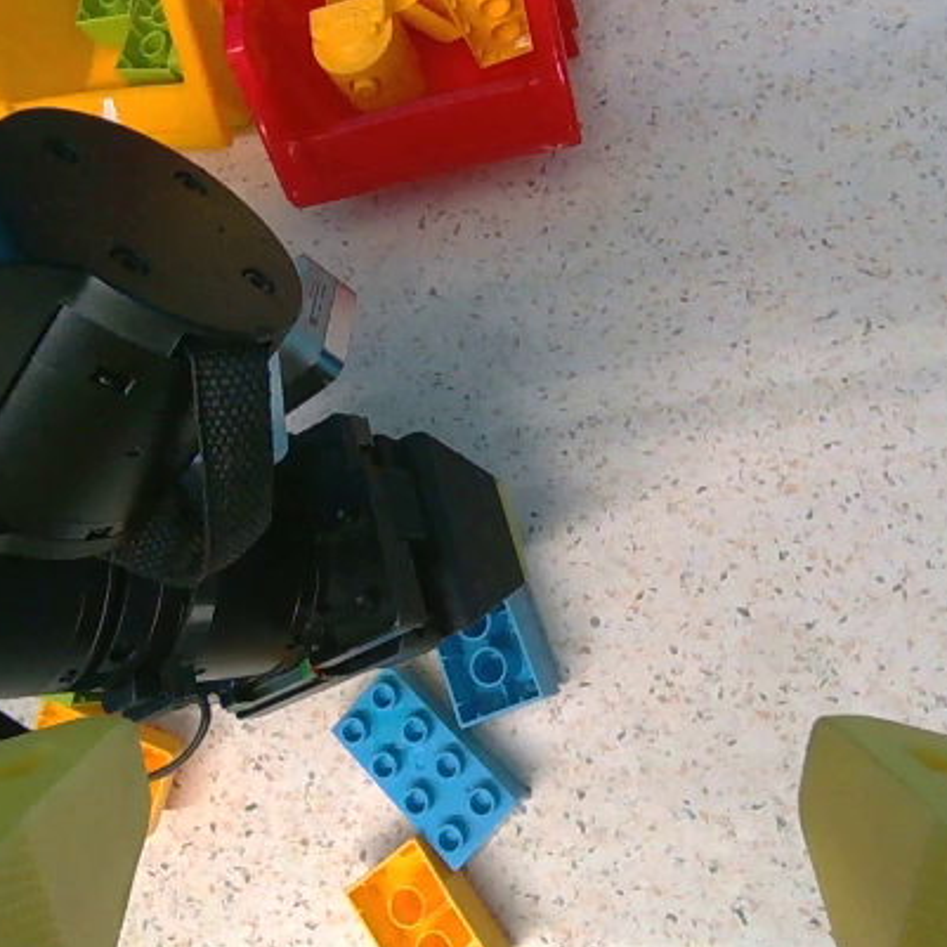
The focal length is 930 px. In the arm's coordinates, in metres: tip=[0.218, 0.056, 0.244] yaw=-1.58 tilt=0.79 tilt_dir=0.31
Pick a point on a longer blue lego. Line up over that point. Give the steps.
Longer blue lego: pixel (426, 771)
Going straight down, the gripper lands at: (682, 707)
Gap right in the image ≈ -0.085 m
Gap up in the image ≈ -0.020 m
Image right, in the arm's axes = (cos(yaw), sin(yaw)) = (cos(-1.58), sin(-1.58)) = (-0.009, -1.000)
Image up, in the arm's axes = (-sin(yaw), cos(yaw)) = (1.000, -0.009)
Move = gap right × image right + gap up × image up = -0.085 × (-0.009, -1.000) + (-0.020) × (1.000, -0.009) = (-0.019, 0.085) m
Target = tip + move = (0.218, 0.056) + (-0.019, 0.085) = (0.199, 0.141) m
Length of the move = √((-0.019)² + 0.085²) = 0.087 m
Lined up already (within 0.02 m)? 0.087 ≥ 0.02, so no
